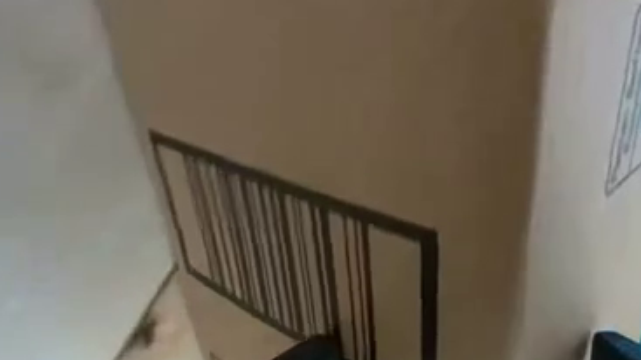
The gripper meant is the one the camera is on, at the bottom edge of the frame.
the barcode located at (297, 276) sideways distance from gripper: 2.8 cm to the left
